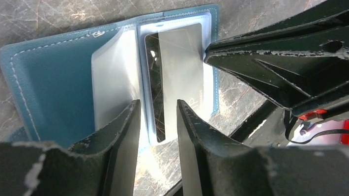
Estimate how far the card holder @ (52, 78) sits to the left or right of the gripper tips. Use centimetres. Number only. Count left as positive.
5.9
